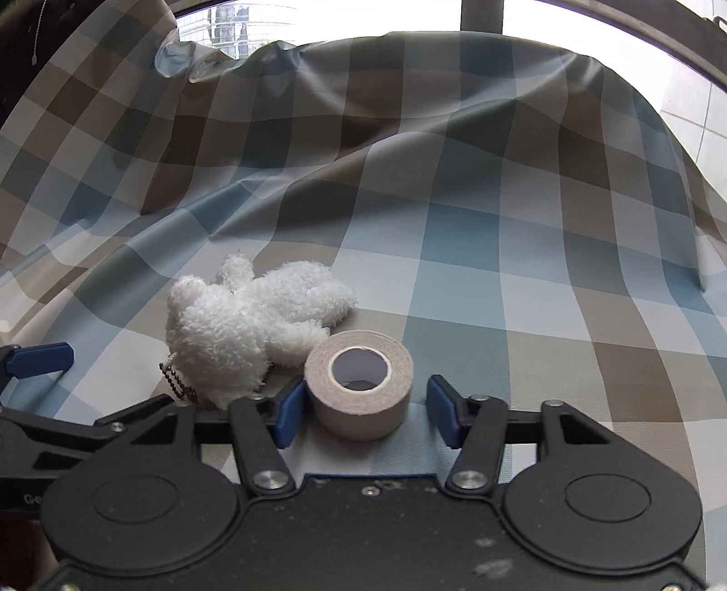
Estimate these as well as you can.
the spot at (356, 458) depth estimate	5 in
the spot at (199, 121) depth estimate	13 in
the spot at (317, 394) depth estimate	5 in
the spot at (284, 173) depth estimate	13 in
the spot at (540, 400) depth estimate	6 in
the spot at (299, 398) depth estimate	5 in
